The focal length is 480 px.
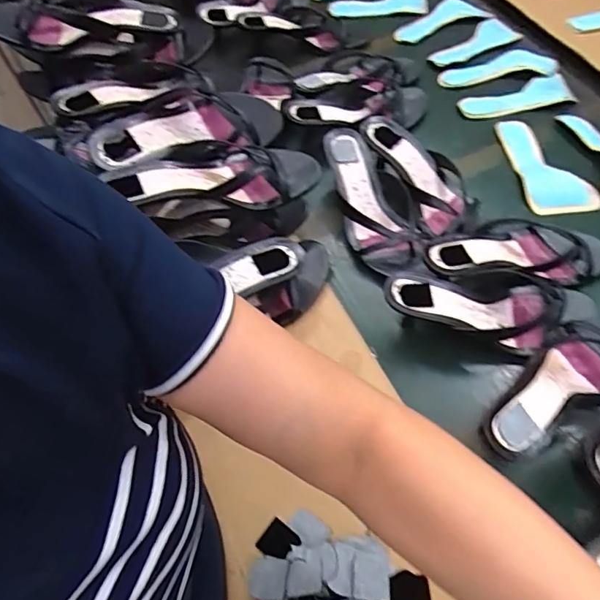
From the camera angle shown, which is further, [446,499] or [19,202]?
[446,499]

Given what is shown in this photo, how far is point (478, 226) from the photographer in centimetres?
59.3

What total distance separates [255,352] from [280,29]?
0.807 m

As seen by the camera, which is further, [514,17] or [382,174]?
[514,17]

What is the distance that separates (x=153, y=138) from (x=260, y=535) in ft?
1.470

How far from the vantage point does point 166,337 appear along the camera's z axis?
0.220 m

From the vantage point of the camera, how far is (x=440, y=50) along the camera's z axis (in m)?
0.884

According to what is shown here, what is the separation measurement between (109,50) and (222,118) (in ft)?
0.698

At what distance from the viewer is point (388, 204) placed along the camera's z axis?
647mm

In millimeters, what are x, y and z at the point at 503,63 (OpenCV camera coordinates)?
(356, -413, 856)

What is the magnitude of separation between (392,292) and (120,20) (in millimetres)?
531

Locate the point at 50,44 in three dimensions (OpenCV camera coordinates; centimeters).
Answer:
(-33.4, -34.3, 64.8)

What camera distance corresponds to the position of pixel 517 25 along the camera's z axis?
0.903 meters

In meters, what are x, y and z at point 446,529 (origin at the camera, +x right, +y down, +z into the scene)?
(0.078, 0.122, 0.256)

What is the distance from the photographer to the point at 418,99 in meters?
0.780

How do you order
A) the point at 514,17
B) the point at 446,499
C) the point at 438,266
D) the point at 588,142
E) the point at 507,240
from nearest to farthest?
the point at 446,499 → the point at 438,266 → the point at 507,240 → the point at 588,142 → the point at 514,17

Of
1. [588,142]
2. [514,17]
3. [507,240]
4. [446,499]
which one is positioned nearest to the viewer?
[446,499]

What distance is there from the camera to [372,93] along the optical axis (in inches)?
31.42

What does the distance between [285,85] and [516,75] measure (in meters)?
0.394

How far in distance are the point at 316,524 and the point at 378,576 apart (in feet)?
0.222

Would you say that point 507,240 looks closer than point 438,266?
No

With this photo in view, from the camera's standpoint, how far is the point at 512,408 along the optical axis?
0.456 meters

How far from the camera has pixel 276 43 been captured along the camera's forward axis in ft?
2.938
